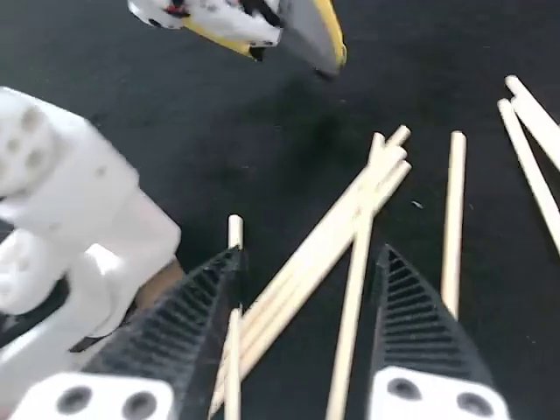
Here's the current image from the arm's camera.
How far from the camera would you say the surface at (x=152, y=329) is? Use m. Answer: In camera coordinates, the surface at (x=152, y=329) has a depth of 0.093 meters.
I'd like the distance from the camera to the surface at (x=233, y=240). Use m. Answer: Along the camera's viewing axis, the surface at (x=233, y=240) is 0.197 meters out.
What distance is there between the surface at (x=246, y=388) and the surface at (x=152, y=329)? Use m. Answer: The distance of the surface at (x=246, y=388) from the surface at (x=152, y=329) is about 0.090 meters.
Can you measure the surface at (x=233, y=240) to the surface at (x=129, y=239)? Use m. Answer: Going straight from the surface at (x=233, y=240) to the surface at (x=129, y=239) covers 0.053 meters.
